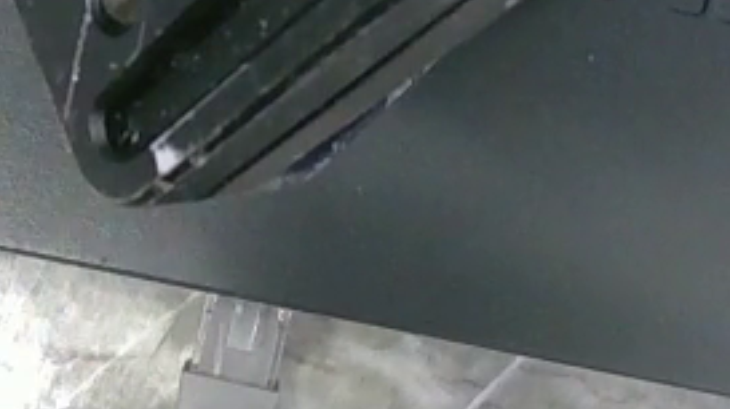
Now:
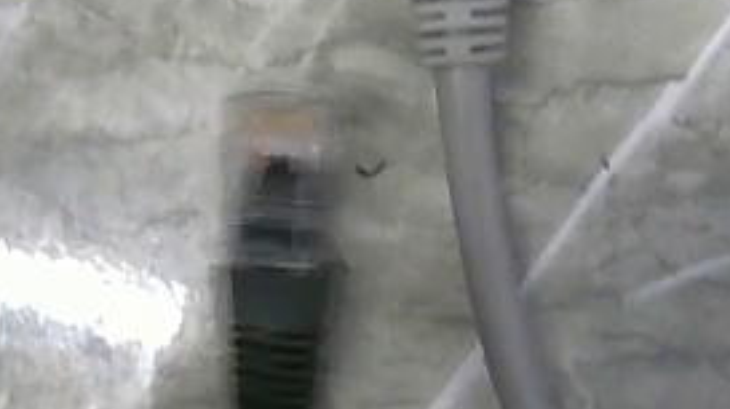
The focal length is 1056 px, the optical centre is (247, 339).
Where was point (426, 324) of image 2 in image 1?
out of view
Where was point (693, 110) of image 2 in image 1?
out of view
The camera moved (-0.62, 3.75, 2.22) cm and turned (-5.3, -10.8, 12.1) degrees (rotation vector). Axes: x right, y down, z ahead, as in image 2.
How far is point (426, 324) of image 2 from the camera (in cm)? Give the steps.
In image 1: out of view, so can't triangulate
Depth ≈ 14.4 cm
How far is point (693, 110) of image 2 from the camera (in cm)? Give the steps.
In image 1: out of view, so can't triangulate
Depth ≈ 13.3 cm
